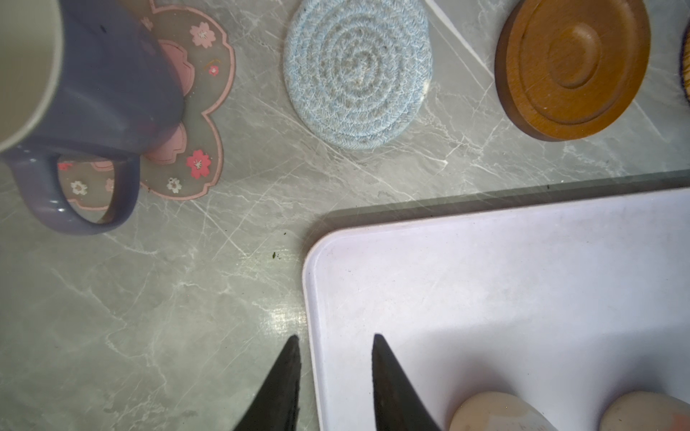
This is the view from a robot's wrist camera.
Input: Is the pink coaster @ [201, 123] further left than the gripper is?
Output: Yes.
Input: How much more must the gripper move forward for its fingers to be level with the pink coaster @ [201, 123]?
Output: 118 millimeters.
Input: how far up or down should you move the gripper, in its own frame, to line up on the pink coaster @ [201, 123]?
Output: Up by 63 millimeters.
